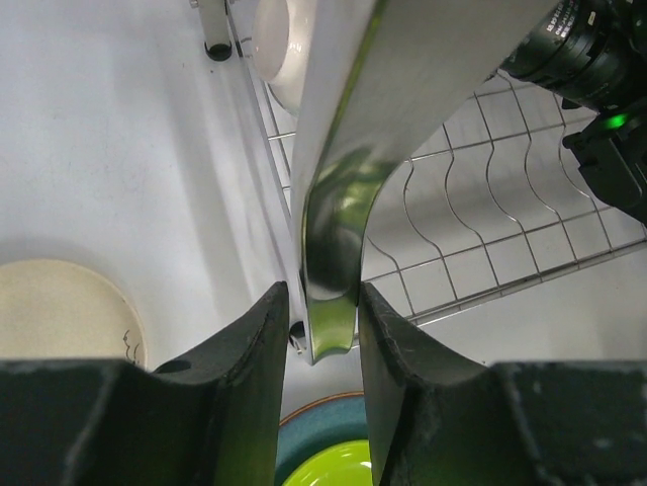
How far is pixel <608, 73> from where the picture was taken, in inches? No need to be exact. around 9 in
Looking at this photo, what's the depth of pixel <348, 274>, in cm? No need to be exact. around 13 cm
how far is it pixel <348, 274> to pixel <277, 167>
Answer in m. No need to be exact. around 0.24 m
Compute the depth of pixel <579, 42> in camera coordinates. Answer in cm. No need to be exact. around 22 cm
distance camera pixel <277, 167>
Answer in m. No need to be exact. around 0.35 m
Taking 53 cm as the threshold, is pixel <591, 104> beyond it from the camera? nope
